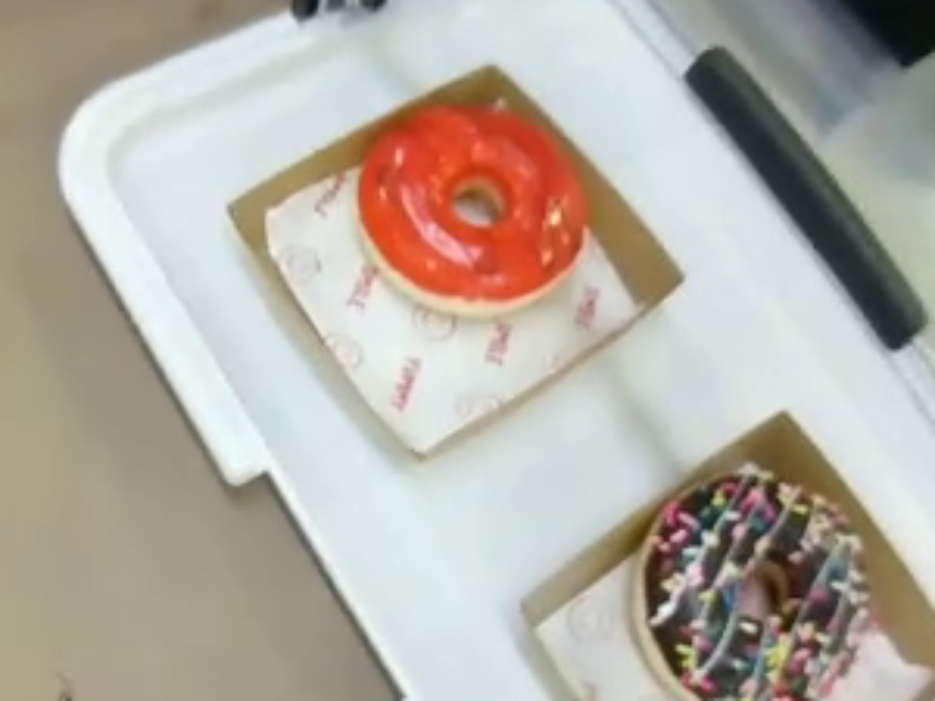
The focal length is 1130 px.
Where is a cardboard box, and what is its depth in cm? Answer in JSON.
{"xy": [624, 241], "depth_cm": 45.2}
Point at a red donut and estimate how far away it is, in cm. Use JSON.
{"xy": [437, 166], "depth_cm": 44.1}
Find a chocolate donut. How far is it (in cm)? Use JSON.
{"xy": [749, 571], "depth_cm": 39.8}
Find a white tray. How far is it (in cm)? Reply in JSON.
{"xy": [431, 546], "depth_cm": 42.5}
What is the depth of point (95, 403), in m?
0.436
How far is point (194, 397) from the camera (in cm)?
41.3
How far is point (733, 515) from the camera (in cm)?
40.3
